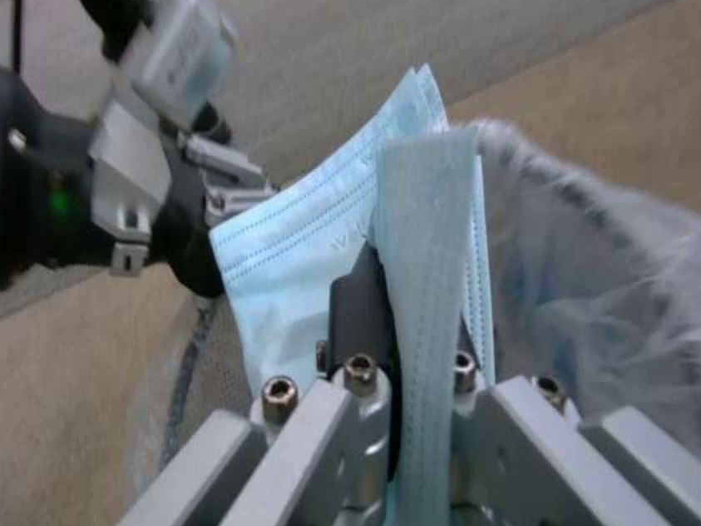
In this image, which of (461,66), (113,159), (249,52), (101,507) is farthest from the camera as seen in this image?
(249,52)

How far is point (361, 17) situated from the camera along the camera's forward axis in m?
1.12

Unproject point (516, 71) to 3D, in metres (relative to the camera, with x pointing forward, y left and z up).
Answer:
(0.828, -0.345, 0.299)

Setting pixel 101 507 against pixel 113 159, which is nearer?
pixel 113 159

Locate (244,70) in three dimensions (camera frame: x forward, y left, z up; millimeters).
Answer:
(1139, 303, 414)

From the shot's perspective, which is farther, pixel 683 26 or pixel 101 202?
pixel 683 26

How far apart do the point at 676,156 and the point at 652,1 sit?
379 mm

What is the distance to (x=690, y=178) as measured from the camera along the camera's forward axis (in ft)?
1.92

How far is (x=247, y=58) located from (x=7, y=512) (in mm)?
959

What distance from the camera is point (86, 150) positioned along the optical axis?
142 millimetres

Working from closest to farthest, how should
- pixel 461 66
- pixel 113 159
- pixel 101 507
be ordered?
pixel 113 159 → pixel 101 507 → pixel 461 66

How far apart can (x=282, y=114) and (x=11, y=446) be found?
71.9cm

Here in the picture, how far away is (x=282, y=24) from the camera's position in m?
1.23

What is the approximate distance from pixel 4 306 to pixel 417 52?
0.99 m

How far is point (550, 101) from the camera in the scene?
2.457 ft

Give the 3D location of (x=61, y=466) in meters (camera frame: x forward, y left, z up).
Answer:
(0.606, 0.450, -0.237)

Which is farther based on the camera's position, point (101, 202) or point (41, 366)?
point (41, 366)

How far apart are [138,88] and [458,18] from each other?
39.46 inches

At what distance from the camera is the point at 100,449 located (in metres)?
0.60

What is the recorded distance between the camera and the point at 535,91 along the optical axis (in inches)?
30.54

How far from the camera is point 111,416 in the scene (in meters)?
0.62

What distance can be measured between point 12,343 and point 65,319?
0.11 meters

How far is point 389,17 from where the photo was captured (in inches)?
42.65
